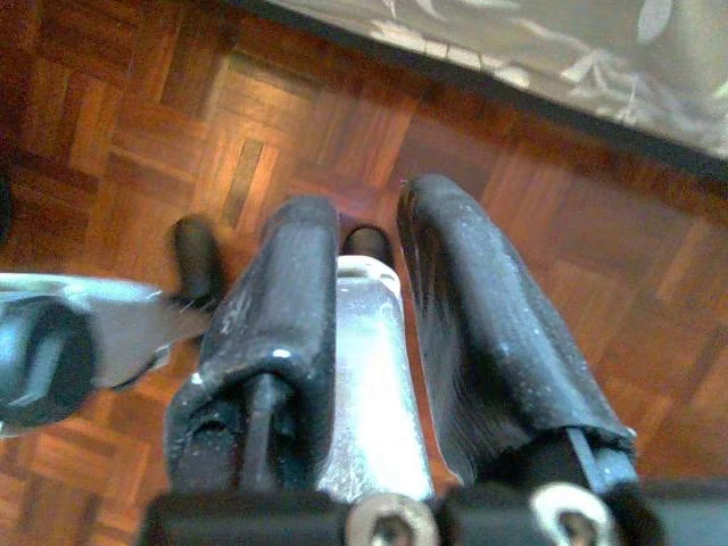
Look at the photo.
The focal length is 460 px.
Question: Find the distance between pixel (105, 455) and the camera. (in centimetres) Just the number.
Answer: 76.1

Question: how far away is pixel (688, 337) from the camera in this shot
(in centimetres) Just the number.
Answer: 68.8

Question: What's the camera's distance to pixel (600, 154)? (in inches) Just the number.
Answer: 24.4

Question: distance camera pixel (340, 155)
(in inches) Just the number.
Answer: 25.4

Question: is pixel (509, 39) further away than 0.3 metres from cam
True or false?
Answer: true

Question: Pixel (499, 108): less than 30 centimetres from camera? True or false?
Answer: false

